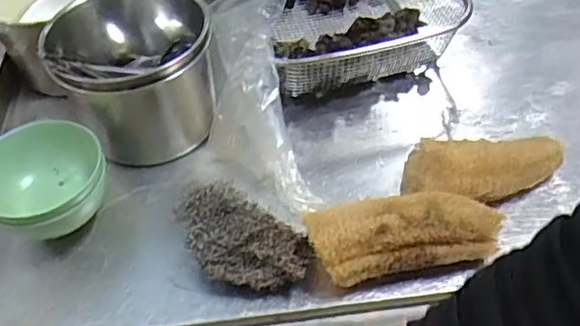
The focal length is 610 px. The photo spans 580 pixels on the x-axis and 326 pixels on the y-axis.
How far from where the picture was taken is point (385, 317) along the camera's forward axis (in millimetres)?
496

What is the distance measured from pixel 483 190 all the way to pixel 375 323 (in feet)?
0.488

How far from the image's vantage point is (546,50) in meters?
0.701

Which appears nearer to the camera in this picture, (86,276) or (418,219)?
(418,219)

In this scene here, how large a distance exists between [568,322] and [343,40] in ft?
1.751

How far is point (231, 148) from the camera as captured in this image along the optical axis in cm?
61.2

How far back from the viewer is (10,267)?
21.46 inches

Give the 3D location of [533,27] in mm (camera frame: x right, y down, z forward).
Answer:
(287, -159, 725)

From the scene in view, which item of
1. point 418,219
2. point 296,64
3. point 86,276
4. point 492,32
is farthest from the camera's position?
point 492,32

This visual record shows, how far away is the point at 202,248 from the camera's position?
0.499 metres

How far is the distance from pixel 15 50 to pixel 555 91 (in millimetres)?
585

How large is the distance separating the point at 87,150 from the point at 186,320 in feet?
0.633

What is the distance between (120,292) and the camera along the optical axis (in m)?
0.525

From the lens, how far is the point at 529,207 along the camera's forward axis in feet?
1.811

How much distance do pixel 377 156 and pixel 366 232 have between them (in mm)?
148

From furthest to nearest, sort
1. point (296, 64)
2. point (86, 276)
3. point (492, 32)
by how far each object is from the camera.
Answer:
point (492, 32), point (296, 64), point (86, 276)

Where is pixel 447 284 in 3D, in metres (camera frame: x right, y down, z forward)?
(0.129, 0.099, 0.503)

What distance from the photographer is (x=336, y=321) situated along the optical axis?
19.58 inches

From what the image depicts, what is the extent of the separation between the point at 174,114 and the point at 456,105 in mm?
297

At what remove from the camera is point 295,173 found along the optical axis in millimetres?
590

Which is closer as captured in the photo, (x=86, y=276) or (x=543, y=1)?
(x=86, y=276)

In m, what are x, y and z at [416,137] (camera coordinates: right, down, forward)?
(0.129, -0.026, 0.629)

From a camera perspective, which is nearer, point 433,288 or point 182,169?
point 433,288
